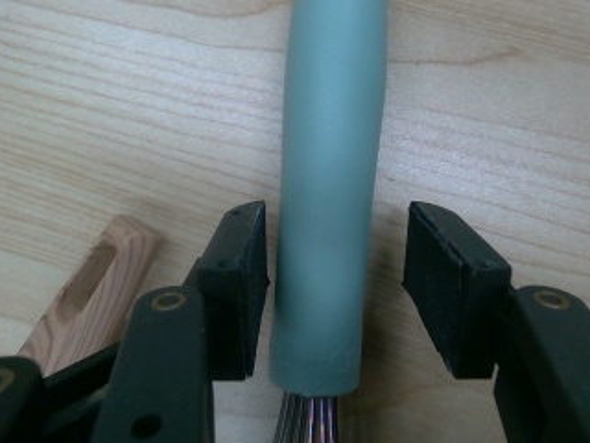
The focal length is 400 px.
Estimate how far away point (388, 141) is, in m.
0.114
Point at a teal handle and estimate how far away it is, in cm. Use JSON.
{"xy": [336, 63], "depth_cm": 7.6}
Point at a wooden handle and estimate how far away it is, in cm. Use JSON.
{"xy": [78, 327], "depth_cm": 10.1}
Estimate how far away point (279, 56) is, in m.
0.114
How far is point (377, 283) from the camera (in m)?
0.115
